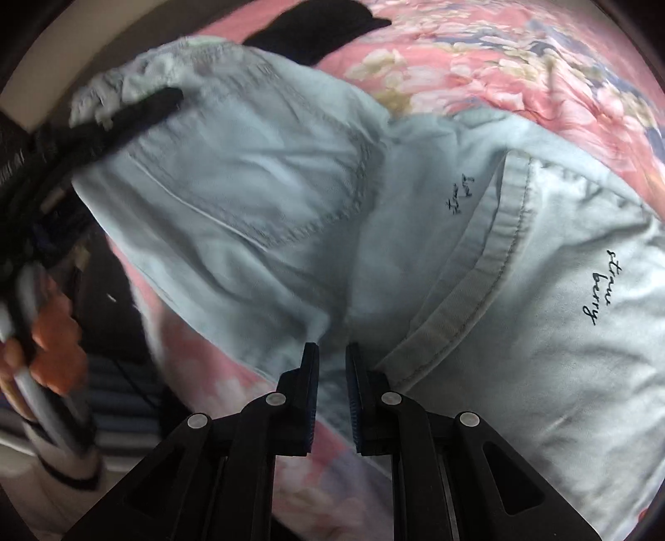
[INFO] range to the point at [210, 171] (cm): 15.8
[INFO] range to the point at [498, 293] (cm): 10.1
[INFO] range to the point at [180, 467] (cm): 4.4
